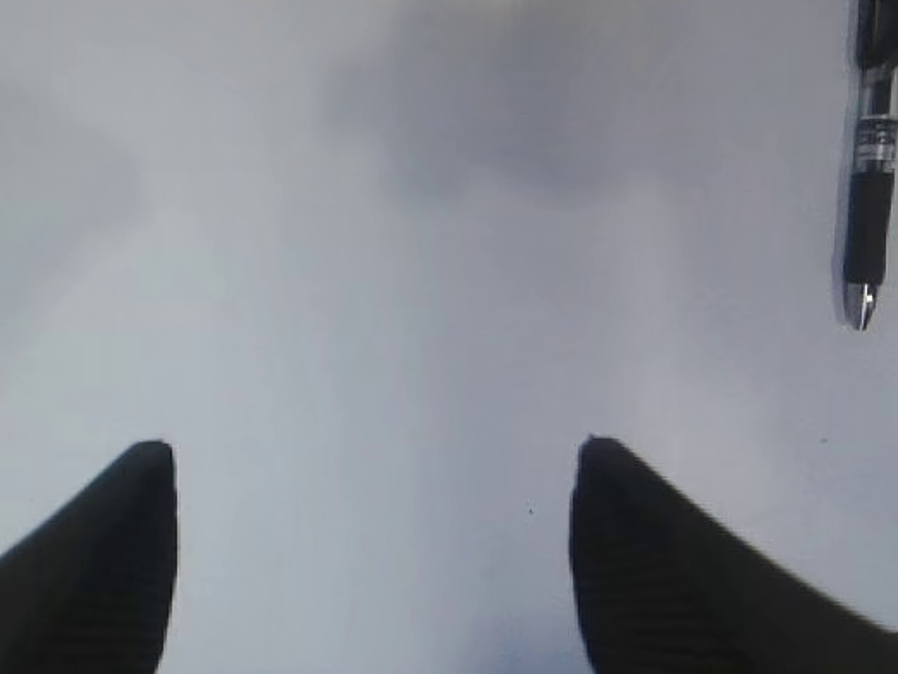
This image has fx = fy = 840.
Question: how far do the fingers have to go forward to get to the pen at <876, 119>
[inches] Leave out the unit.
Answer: 8

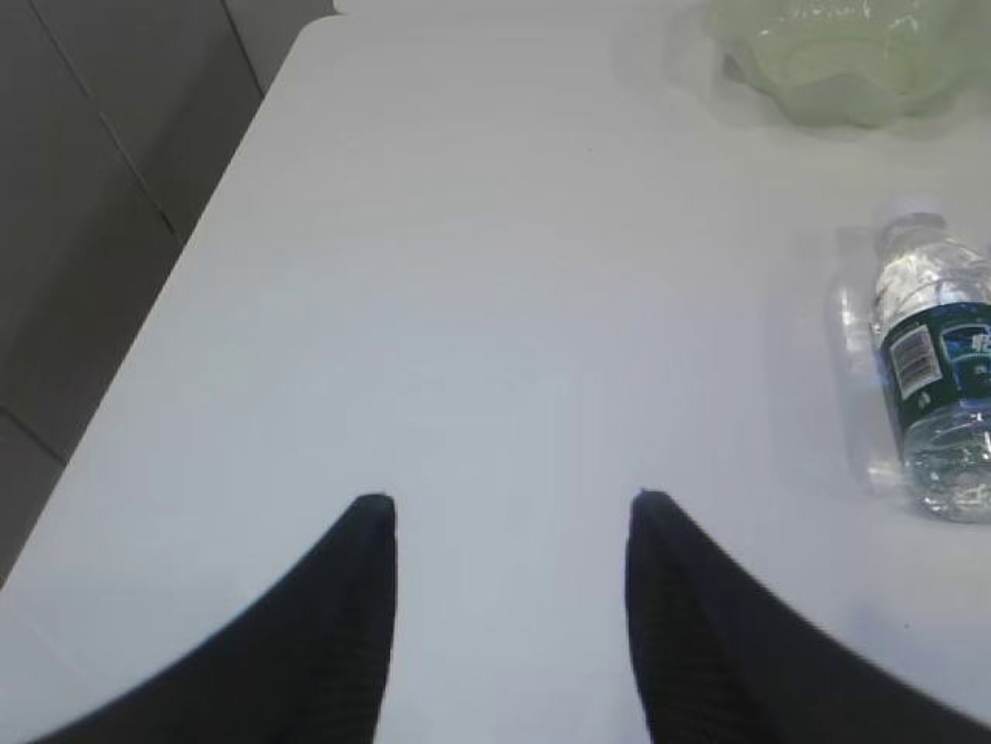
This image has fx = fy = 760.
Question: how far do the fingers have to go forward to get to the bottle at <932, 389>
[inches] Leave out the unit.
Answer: 8

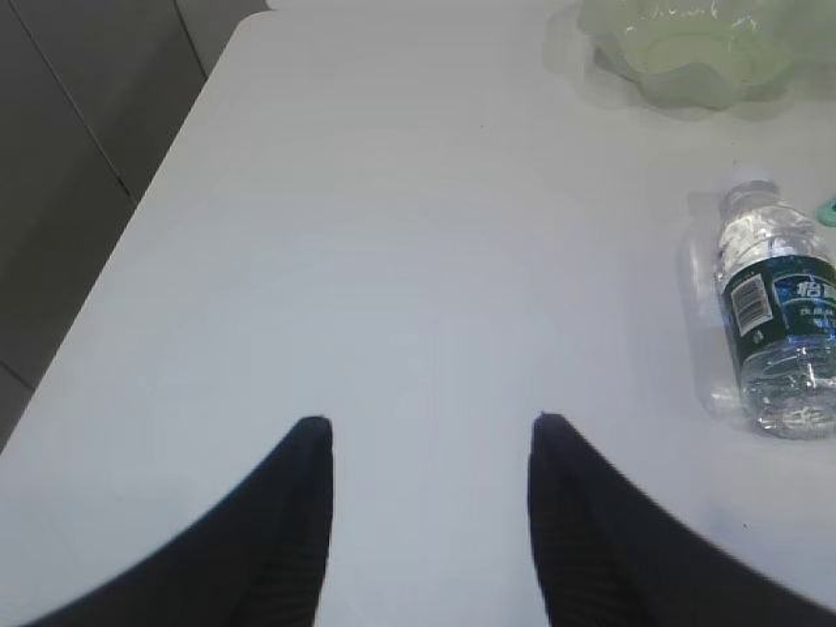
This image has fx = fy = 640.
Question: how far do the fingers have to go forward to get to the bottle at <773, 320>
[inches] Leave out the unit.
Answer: 8

